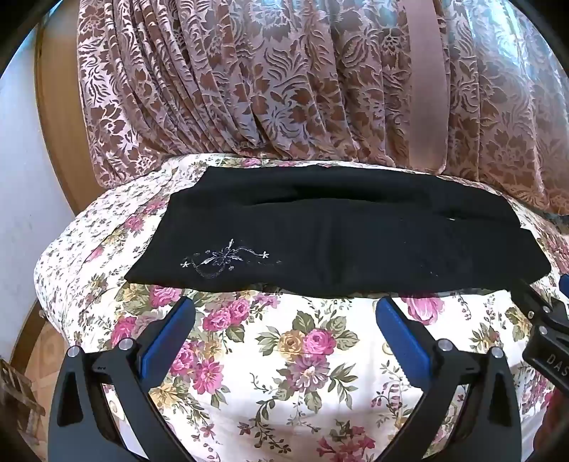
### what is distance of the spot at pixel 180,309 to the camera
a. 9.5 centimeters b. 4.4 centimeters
a. 9.5 centimeters

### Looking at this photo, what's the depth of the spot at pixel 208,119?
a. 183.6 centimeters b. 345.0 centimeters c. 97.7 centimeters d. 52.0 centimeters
d. 52.0 centimeters

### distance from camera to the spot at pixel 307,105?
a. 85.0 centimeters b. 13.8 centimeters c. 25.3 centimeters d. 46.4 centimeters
d. 46.4 centimeters

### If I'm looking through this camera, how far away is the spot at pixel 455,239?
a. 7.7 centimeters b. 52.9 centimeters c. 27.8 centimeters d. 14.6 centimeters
c. 27.8 centimeters

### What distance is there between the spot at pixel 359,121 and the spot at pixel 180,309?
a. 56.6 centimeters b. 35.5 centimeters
a. 56.6 centimeters

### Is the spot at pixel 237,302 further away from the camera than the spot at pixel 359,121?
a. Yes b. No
b. No

